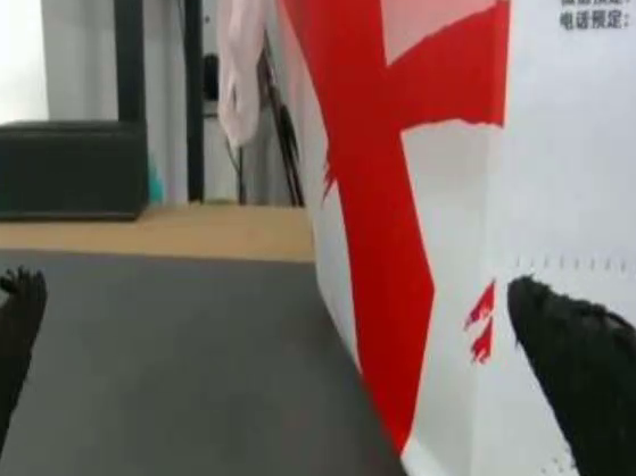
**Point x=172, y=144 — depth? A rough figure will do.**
145 cm

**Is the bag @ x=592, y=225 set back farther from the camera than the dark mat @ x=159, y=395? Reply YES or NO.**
NO

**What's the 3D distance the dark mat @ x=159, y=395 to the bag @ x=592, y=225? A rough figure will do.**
24 cm

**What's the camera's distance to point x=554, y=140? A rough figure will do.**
21 cm

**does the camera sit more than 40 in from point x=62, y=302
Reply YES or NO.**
NO

